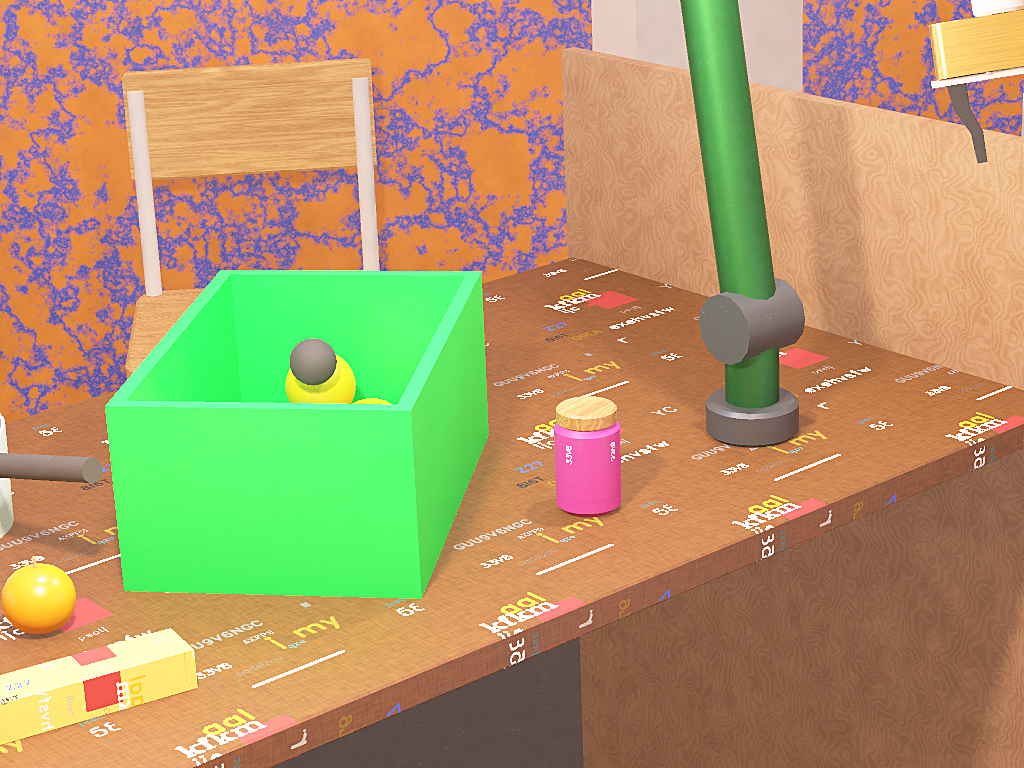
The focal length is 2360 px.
(1) Camera distance of point (712,339)?
Solution: 228 centimeters
(2) Would you say the jar at (587,457) lies more than 100 centimeters from where the camera is? (yes/no)
Solution: yes
(3) Checking: how far is point (1014,74) from my camera right now?
Solution: 195 centimeters
(4) Using depth, how far is the ball at (313,361) from the jar at (587,457)?
Solution: 27 centimeters
(5) Tell me how far into the scene the ball at (313,361) sits, measured from the camera.
Solution: 218 centimeters
(6) Please estimate how far point (1014,74) lies from point (415,446).
Solution: 58 centimeters
(7) Which is the closer of the two, point (170,446) or point (529,387)?
Solution: point (170,446)
(8) How much depth separates point (404,589) from point (364,357)?
Solution: 33 centimeters
